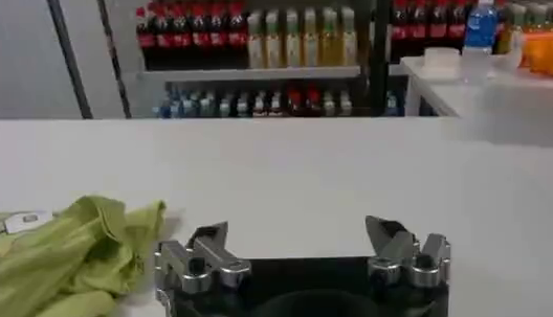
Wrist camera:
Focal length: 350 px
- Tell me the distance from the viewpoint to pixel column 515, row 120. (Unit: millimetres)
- Somewhere near 618 mm.
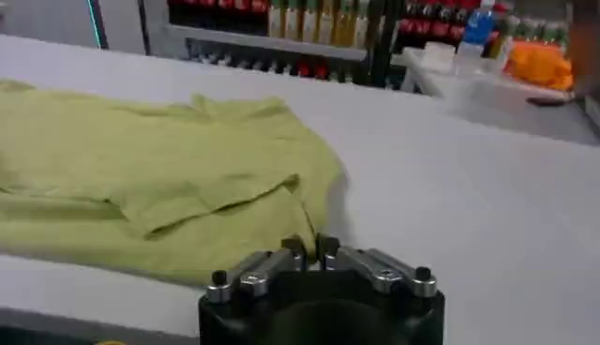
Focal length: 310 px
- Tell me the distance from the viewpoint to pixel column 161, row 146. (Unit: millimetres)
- Somewhere near 391 mm.
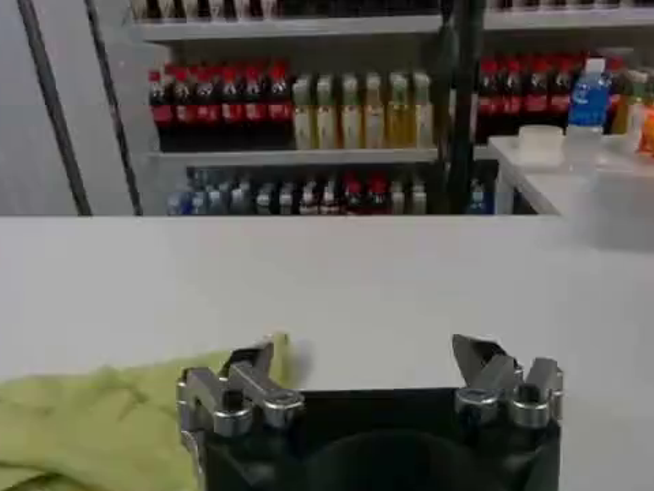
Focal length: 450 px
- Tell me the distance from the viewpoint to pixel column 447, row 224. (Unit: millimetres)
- Somewhere near 651 mm.
